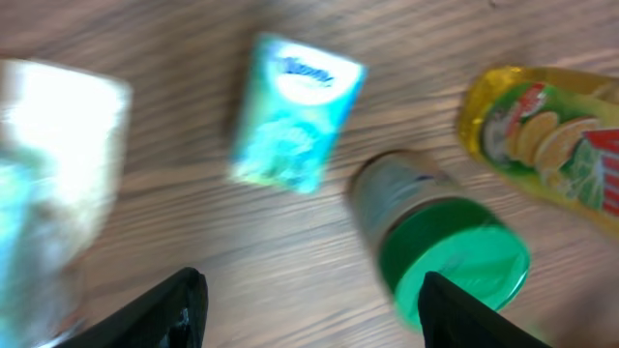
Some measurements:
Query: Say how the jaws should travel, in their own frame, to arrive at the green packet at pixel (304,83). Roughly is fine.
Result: left 0.00 metres, up 0.05 metres, forward 0.08 metres
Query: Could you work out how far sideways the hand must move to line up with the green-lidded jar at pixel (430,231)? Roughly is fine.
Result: right 0.05 metres
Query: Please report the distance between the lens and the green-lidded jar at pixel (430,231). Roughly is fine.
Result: about 0.13 metres
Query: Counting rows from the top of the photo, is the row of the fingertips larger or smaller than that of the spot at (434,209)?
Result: larger
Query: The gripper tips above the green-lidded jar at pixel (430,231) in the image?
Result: no
